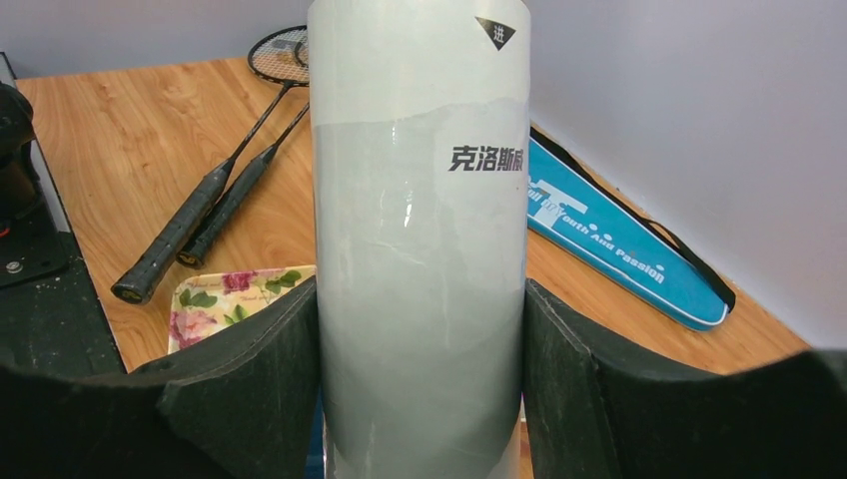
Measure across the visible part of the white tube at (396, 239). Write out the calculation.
Actual span: about 5.4 cm
Edge pixels: (317, 239), (525, 239)
Span in pixels = 525 - 317 = 208 px
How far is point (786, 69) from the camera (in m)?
0.52
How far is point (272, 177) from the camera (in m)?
0.55
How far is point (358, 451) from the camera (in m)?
0.11
